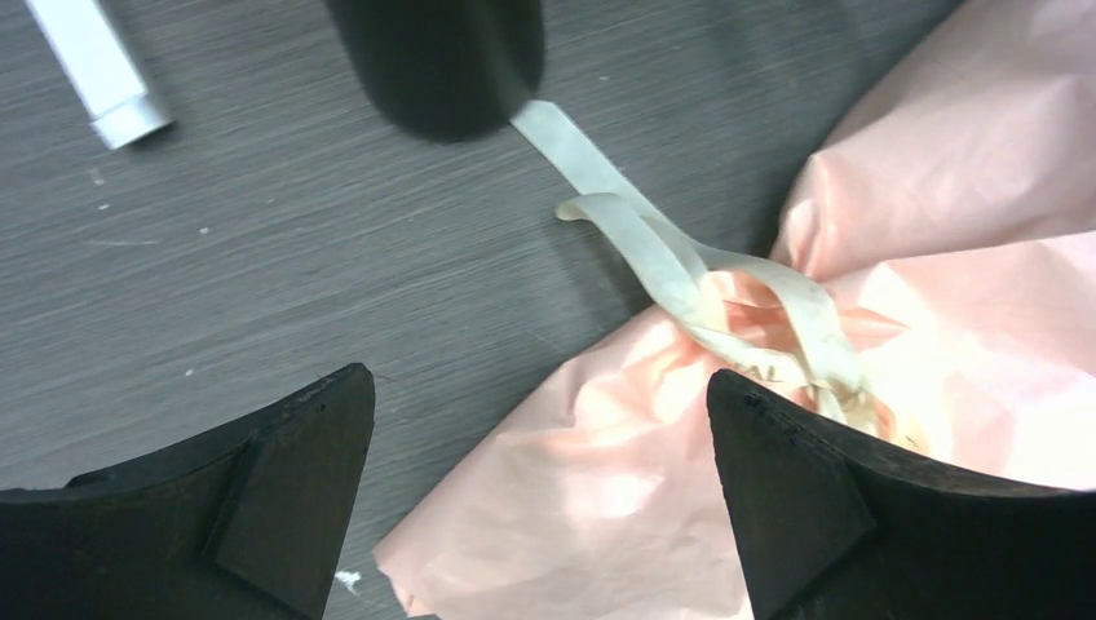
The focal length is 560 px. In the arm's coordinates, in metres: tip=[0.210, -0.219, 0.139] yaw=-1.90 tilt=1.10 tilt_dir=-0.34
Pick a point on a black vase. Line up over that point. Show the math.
Black vase: at (446, 54)
Where the gripper would land: (535, 405)
Gap right in the image ≈ -0.039 m
Gap up in the image ≈ 0.138 m
Image right, in the arm's axes = (cos(yaw), sin(yaw)) = (cos(-1.90), sin(-1.90)) = (-0.323, -0.946)
Image up, in the arm's axes = (-sin(yaw), cos(yaw)) = (0.946, -0.323)
Move = gap right · image right + gap up · image up = -0.039 · (-0.323, -0.946) + 0.138 · (0.946, -0.323) = (0.143, -0.008) m
New position = tip + move = (0.210, -0.219) + (0.143, -0.008) = (0.353, -0.227) m
Length of the move = √(0.143² + (-0.008)²) = 0.143 m
Lined up before the move (within 0.02 m)? 0.143 ≥ 0.02, so no
